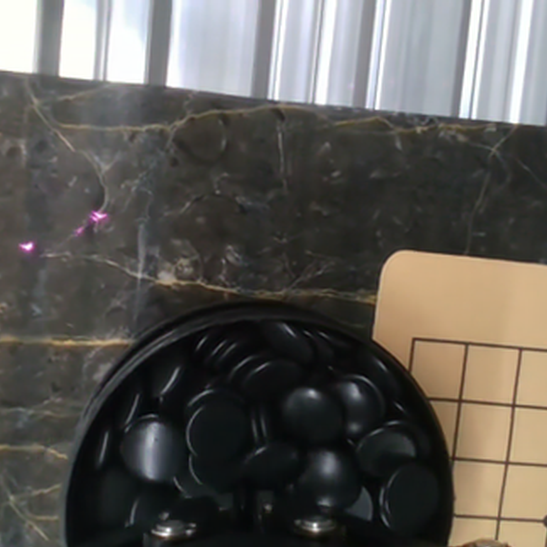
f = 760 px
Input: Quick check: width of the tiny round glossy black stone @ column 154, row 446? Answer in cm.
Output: approximately 2 cm
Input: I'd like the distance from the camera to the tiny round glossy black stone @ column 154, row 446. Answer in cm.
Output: approximately 25 cm
